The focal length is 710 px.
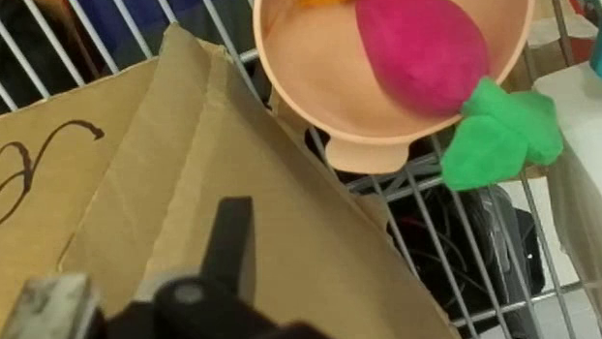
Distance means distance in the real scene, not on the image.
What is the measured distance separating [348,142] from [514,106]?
7.6cm

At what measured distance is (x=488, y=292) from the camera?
0.446 m

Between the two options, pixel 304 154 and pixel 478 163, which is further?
pixel 304 154

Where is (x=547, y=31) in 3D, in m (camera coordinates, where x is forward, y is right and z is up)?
(0.360, 0.127, 0.071)

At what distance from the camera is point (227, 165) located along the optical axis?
0.975 feet

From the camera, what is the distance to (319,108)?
0.319 meters

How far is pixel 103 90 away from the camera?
0.343 m

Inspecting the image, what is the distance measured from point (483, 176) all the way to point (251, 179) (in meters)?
0.098

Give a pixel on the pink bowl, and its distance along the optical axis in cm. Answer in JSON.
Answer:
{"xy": [305, 71], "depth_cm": 32.6}

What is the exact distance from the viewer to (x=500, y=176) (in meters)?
0.294

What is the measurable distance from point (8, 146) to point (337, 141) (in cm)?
15.2

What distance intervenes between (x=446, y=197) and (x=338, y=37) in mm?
131

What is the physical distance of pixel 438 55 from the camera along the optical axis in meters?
0.297

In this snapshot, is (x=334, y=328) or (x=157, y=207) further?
(x=334, y=328)

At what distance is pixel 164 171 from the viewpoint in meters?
0.259

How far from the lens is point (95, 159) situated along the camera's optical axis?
0.934 ft

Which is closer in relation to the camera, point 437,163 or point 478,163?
point 478,163

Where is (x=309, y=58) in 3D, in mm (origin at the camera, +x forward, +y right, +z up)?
(328, 4, 52)
